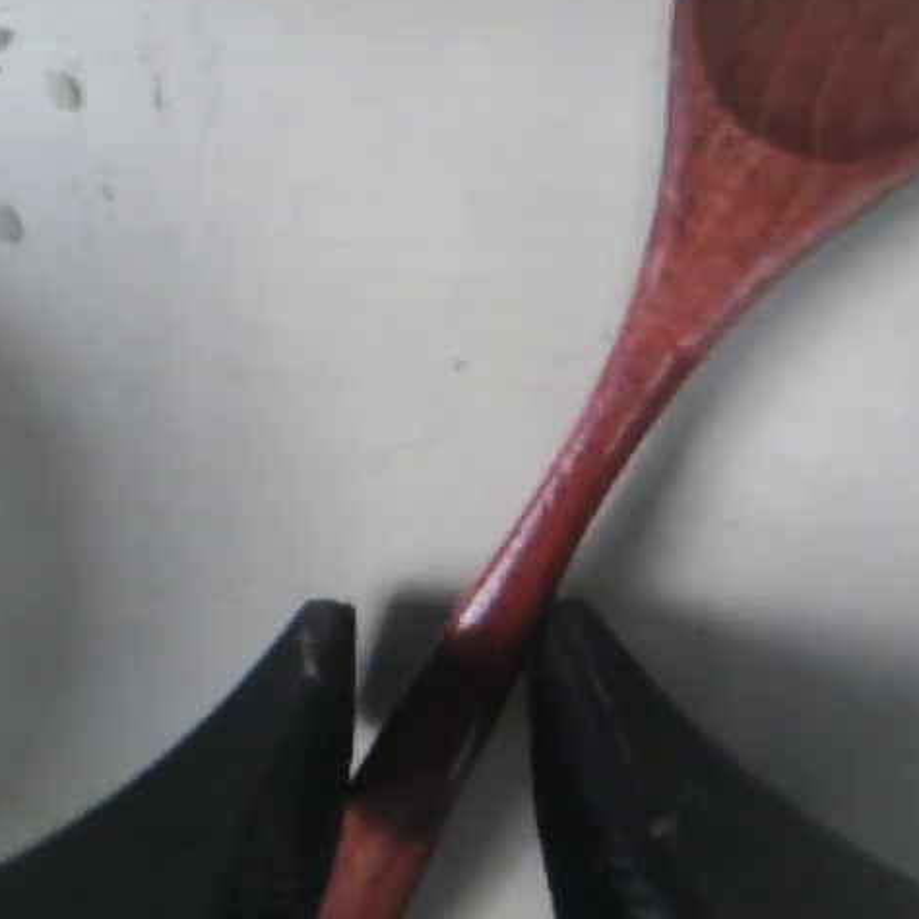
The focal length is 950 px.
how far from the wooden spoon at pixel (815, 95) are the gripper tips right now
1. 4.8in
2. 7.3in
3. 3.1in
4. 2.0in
3

